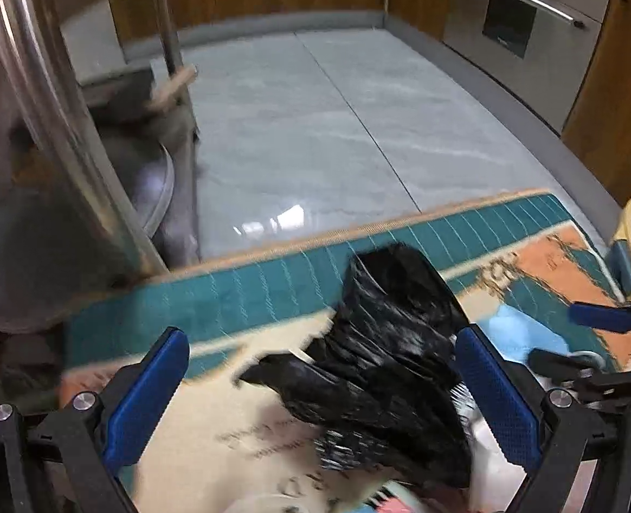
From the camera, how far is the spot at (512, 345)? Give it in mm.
Its depth is about 187 millimetres.
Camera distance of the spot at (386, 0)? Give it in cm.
About 117.2 centimetres.
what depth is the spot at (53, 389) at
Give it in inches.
About 10.0 inches.
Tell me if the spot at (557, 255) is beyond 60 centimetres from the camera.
No
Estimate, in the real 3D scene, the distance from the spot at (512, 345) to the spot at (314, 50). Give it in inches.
The distance is about 49.2 inches.
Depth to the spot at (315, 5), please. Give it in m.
About 1.149 metres from the camera.
